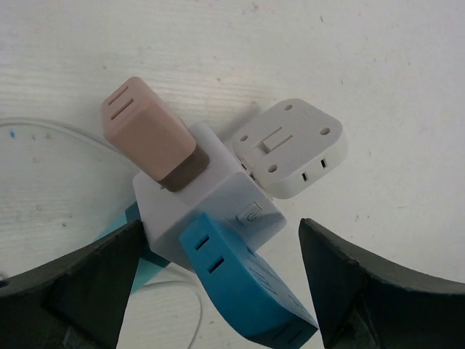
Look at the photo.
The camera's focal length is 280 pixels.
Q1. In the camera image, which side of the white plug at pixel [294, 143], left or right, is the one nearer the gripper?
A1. left

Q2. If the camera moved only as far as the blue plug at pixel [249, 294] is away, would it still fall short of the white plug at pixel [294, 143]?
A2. yes

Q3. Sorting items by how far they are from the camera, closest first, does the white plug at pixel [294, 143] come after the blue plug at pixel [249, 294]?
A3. yes

